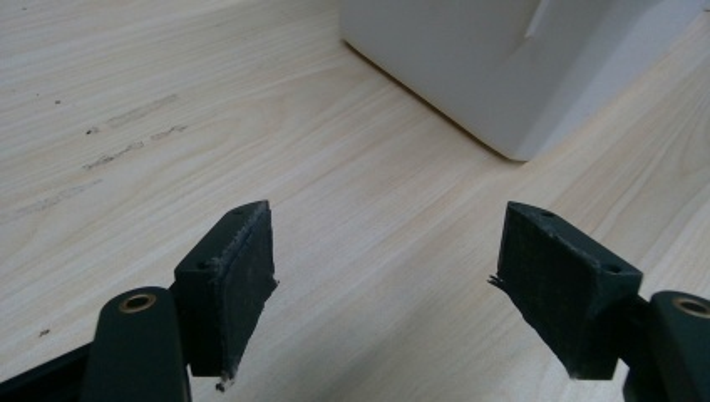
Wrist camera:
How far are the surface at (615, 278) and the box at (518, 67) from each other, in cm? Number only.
12.4
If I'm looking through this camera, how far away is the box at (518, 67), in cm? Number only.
16.3
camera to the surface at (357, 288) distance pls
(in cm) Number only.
15.5
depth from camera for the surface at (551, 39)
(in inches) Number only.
5.7
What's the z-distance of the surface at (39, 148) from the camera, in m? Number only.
0.184
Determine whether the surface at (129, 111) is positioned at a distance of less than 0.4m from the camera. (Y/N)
Y
